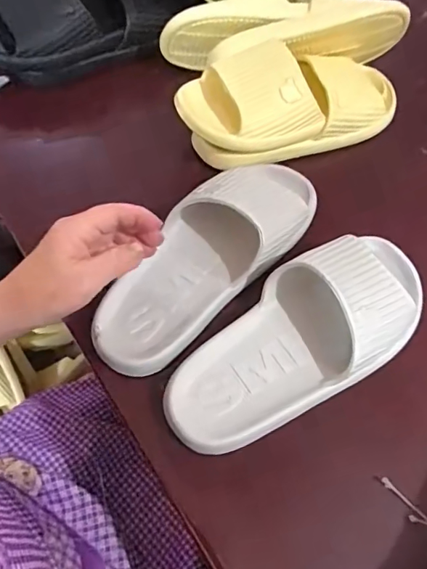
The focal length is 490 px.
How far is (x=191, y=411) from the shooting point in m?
0.38

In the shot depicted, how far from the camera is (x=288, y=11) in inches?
21.03

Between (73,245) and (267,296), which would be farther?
(267,296)

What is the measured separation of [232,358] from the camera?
16.08 inches

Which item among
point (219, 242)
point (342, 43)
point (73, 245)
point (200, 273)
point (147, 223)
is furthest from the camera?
point (342, 43)

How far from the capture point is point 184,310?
0.43 metres

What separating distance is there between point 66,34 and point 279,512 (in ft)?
1.73

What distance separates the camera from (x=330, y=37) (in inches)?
21.33

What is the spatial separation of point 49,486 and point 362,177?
0.47m

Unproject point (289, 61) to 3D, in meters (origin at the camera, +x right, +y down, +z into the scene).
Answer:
(0.075, -0.224, 0.480)

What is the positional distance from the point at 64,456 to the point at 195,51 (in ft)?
1.62

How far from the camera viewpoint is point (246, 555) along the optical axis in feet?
1.24

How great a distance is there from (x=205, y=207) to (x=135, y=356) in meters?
0.17

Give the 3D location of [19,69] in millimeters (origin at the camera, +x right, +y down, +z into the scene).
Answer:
(-224, -249, 545)

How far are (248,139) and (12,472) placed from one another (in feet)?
1.37

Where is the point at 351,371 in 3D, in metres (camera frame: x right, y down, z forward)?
(0.109, 0.068, 0.391)

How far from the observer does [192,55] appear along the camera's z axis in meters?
0.57

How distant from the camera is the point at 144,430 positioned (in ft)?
1.35

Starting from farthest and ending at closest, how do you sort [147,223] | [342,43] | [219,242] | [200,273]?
[342,43]
[219,242]
[200,273]
[147,223]

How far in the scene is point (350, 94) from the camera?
537 millimetres

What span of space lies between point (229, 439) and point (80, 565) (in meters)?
0.18

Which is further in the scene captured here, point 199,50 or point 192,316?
point 199,50
